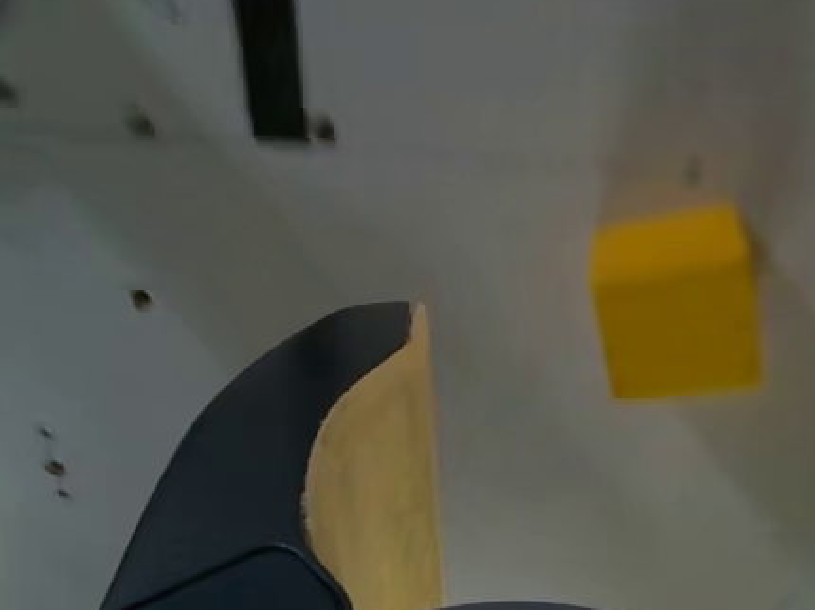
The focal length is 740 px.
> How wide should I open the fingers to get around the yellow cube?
Roughly 4.0 cm
